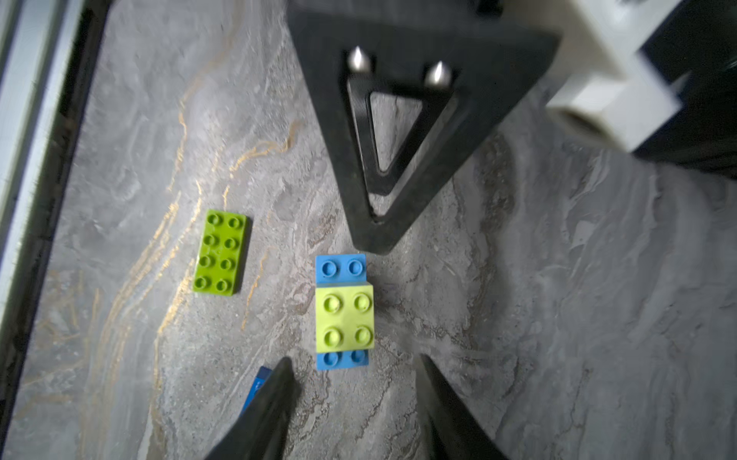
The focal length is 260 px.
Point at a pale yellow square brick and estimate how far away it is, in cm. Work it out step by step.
Location: (344, 321)
Endpoints: (315, 318), (374, 316)
Span in the image = sqrt((374 - 315)^2 + (318 - 316)^2) = 59 px
Real span: about 3.2 cm
Distance = focal length * real span / span in the image = 260 * 3.2 / 59 = 14.1 cm
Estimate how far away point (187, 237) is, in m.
0.216
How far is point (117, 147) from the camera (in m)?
0.212
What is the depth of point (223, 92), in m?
0.227
